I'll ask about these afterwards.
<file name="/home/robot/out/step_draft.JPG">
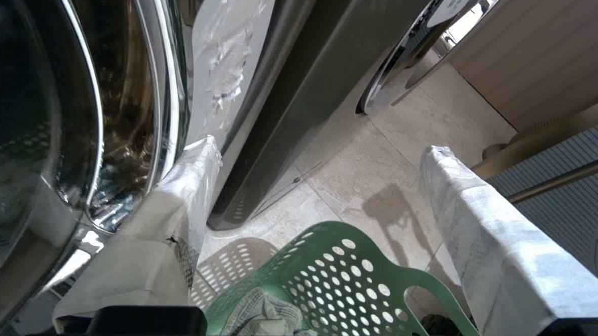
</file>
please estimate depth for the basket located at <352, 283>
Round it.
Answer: 51 cm
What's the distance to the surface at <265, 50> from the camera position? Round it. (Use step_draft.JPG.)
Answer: 16 cm
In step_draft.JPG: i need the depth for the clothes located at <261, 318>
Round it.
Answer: 60 cm
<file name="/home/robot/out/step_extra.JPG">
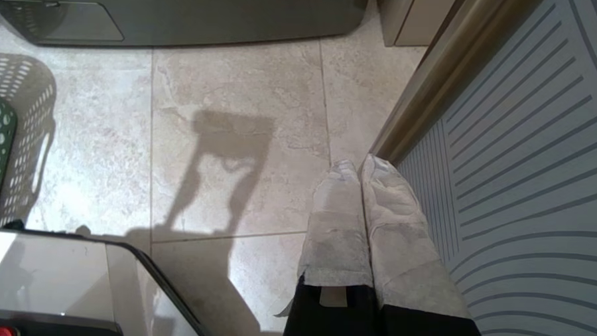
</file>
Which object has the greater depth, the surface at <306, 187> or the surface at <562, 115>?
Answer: the surface at <306, 187>
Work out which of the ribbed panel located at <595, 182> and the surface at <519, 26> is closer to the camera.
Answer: the ribbed panel located at <595, 182>
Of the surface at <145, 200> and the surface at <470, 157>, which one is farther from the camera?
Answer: the surface at <145, 200>
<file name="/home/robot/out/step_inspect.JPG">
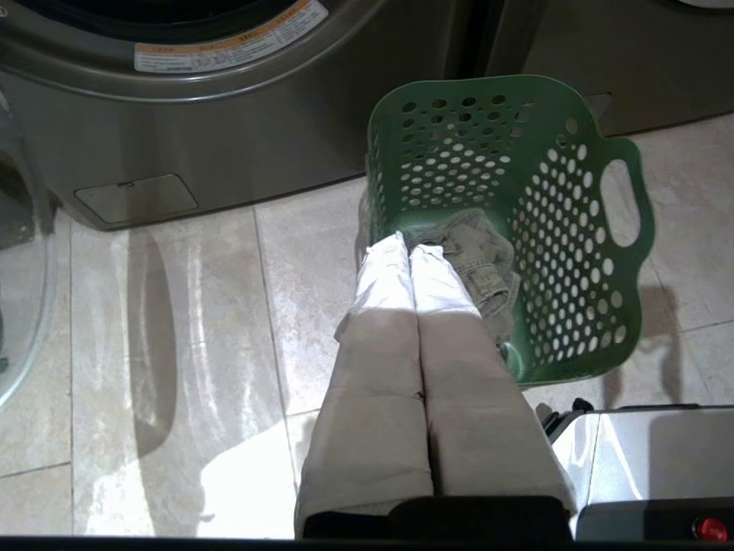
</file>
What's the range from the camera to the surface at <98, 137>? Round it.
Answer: 64 cm
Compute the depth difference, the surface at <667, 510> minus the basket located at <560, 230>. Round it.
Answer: -18 cm
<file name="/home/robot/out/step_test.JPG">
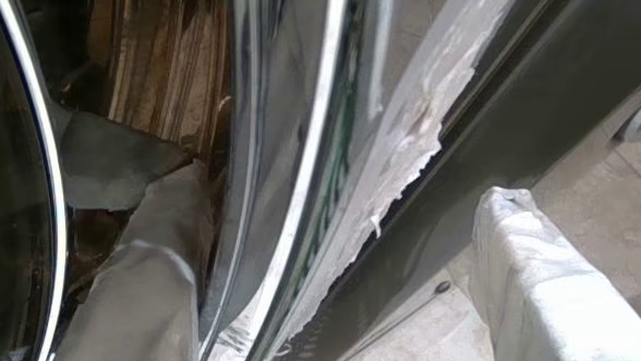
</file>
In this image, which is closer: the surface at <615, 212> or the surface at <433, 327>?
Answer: the surface at <433, 327>
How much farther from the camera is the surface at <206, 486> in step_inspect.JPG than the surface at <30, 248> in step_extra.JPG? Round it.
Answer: 22 cm
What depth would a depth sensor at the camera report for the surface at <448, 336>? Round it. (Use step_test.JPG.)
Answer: 73 cm
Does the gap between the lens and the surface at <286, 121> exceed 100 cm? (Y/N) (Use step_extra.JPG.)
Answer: N
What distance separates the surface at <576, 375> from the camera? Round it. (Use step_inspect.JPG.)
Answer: 55 cm
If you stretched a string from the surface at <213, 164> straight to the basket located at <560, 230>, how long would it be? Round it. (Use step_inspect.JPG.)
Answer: 51 cm
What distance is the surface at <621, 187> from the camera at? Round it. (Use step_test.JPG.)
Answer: 90 cm
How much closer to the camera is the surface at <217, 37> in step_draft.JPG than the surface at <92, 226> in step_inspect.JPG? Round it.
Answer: 74 cm
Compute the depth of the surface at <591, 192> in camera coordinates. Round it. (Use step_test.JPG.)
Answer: 88 cm
